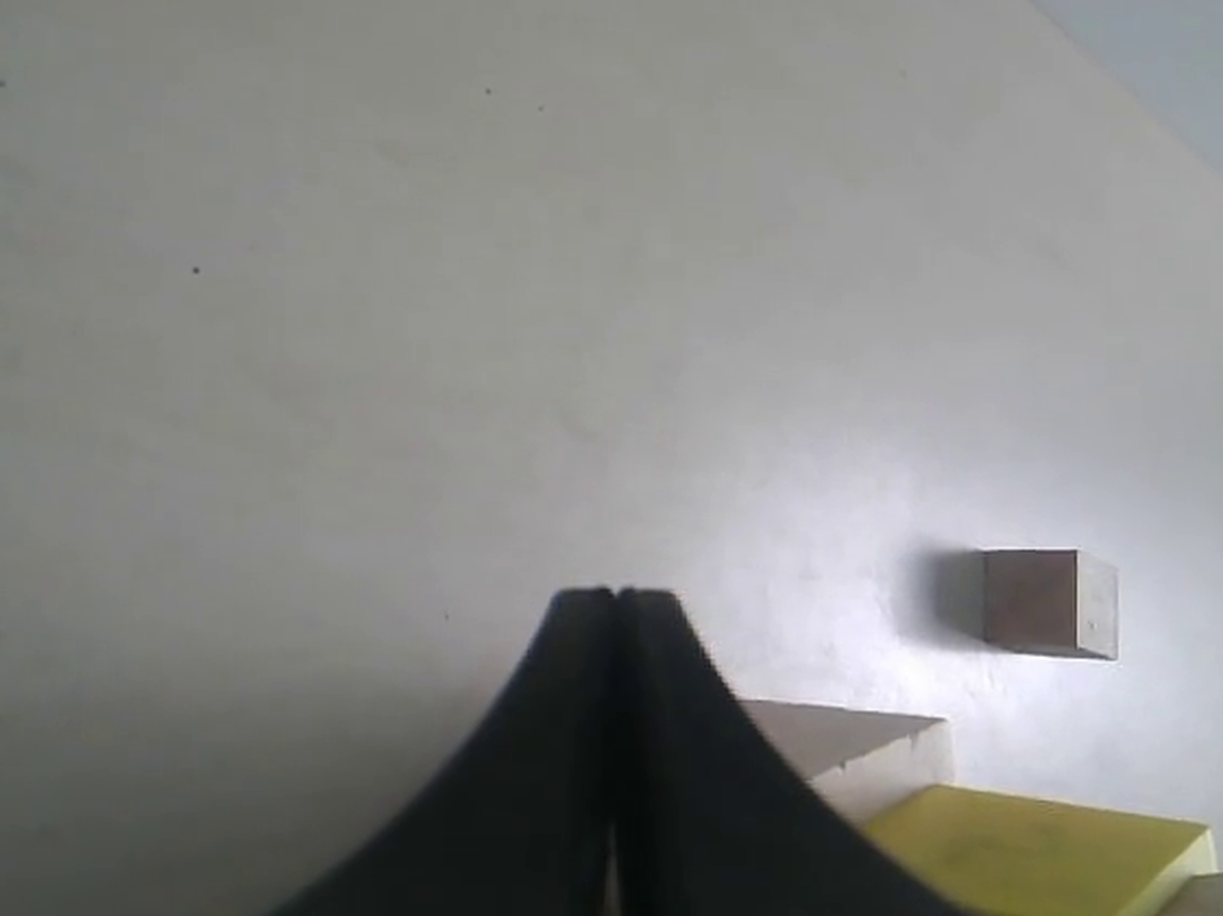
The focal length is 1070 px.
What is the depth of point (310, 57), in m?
0.252
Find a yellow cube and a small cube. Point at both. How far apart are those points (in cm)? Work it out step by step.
Yellow cube: at (1069, 880), depth ≈ 19.6 cm
Small cube: at (1049, 600), depth ≈ 43.9 cm
Gap across the image ≈ 9.5 cm
Depth gap = 43.9 - 19.6 = 24.3 cm
Distance = √(gap across the image² + depth gap²) = √(9.5² + 24.3²) = 26.1 cm
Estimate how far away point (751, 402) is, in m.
0.359
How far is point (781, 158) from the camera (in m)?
0.392
